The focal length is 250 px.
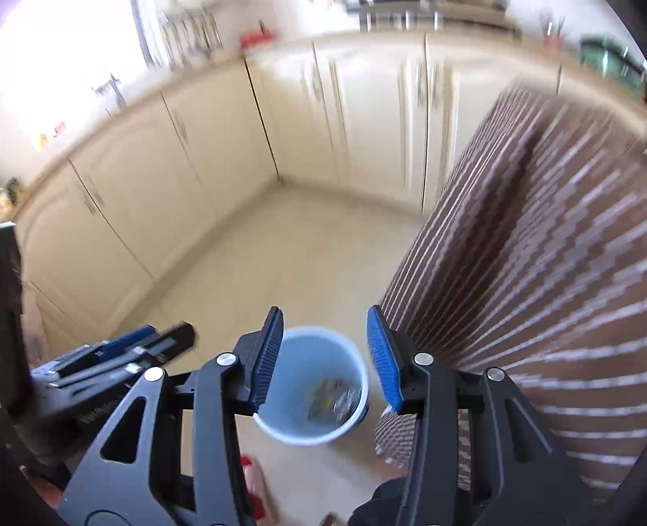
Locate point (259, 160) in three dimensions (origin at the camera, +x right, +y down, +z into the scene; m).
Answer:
(-0.348, -0.466, 1.224)

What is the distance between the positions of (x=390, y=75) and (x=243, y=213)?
0.967 meters

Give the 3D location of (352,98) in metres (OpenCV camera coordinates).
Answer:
(0.097, -0.546, 0.789)

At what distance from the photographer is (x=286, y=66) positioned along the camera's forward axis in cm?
81.0

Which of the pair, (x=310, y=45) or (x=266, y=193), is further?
(x=266, y=193)

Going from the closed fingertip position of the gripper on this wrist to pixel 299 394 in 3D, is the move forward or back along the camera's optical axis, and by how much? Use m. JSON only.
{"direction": "forward", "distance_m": 0.485}

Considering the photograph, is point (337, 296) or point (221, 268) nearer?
point (337, 296)

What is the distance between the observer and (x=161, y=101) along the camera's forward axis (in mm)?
677

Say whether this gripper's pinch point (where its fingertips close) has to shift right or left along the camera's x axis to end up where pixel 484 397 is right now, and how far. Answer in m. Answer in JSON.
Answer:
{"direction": "right", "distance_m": 0.050}

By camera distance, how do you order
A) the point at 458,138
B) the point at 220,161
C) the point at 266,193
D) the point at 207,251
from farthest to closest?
the point at 266,193, the point at 207,251, the point at 220,161, the point at 458,138

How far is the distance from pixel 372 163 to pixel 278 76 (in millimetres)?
561

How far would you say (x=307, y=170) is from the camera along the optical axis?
48.03 inches

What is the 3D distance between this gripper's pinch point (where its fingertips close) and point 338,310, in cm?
71.9

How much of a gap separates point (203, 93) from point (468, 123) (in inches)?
39.94

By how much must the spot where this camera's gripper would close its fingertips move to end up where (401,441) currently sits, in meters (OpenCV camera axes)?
(0.081, 0.172, 0.073)

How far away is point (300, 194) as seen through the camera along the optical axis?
1.328m

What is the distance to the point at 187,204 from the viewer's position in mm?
966

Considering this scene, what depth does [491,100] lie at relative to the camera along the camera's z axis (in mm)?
502

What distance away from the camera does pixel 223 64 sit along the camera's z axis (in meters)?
0.813

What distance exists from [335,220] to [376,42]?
2.549ft

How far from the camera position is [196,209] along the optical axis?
1.019m

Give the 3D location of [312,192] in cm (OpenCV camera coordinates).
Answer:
(-6.9, -30.7, 132.9)

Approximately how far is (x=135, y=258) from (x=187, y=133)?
1.841ft

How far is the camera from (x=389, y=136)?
0.822 m

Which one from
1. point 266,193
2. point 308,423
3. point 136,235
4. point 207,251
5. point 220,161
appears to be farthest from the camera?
point 266,193

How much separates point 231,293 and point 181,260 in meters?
0.330

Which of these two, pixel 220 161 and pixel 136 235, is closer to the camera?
pixel 136 235
